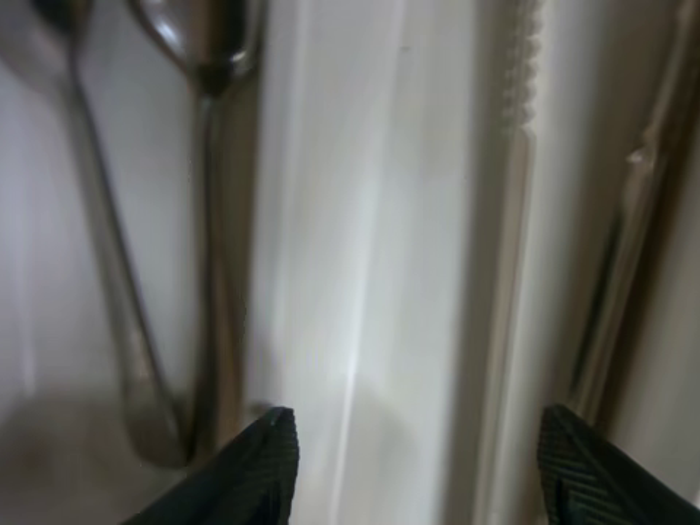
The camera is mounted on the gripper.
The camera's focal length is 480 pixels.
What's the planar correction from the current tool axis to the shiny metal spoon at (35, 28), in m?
0.100 m to the left, then 0.073 m up
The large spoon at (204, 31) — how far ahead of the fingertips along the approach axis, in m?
roughly 0.066 m
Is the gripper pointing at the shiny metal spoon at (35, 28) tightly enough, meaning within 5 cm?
nope
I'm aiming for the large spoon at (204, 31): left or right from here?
left
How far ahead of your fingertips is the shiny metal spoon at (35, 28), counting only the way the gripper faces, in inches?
roughly 2.6 in
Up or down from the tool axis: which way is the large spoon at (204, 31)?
up
